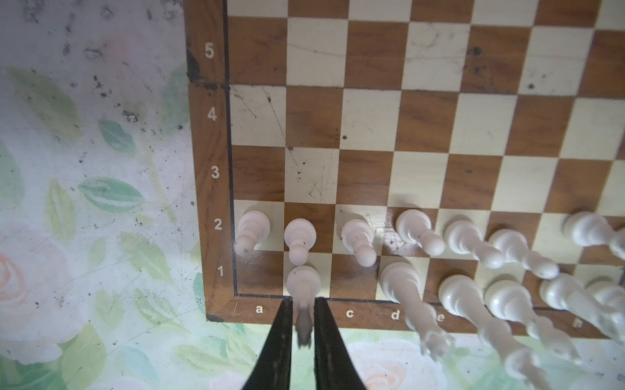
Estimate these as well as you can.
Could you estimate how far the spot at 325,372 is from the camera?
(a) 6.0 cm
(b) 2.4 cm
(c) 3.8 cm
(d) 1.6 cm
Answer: (a) 6.0 cm
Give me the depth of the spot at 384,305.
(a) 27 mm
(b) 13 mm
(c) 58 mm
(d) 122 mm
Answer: (d) 122 mm
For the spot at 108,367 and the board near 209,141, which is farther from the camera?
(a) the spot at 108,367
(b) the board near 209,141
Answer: (a) the spot at 108,367
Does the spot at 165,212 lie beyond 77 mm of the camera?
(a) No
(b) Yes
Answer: (b) Yes
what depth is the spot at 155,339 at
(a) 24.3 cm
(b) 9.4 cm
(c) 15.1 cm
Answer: (c) 15.1 cm
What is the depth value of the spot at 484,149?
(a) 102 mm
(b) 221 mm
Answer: (a) 102 mm
